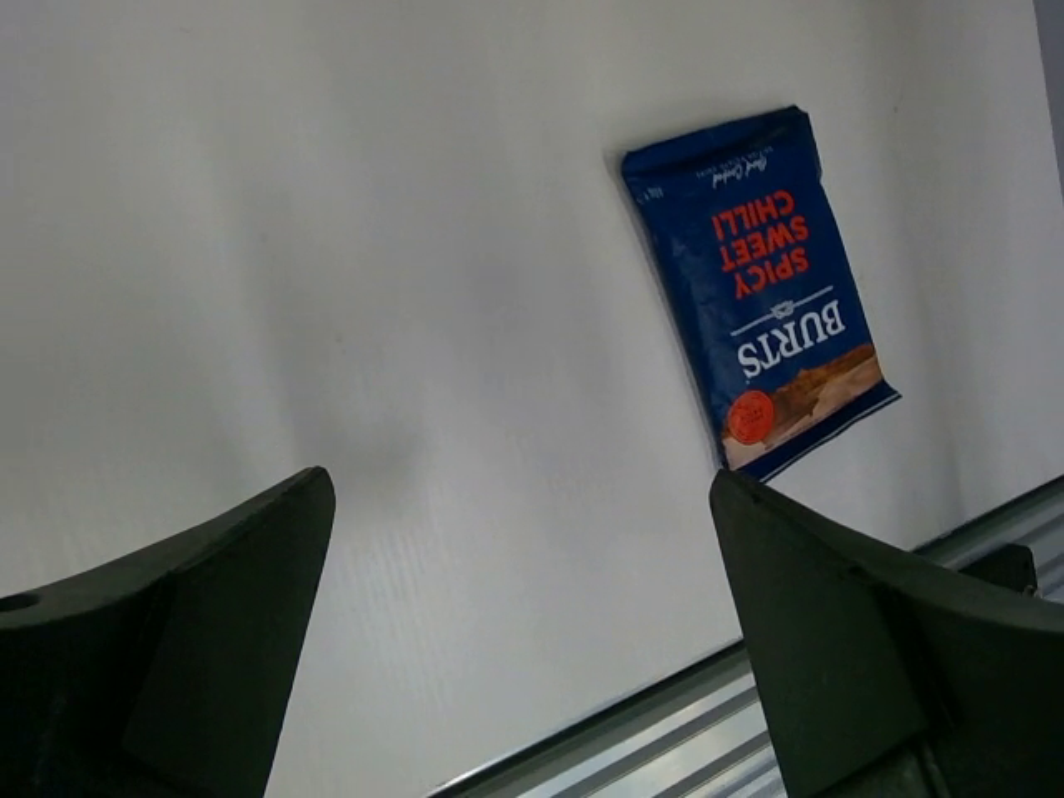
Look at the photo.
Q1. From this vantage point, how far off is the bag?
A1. 347 mm

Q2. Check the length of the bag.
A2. 190 mm

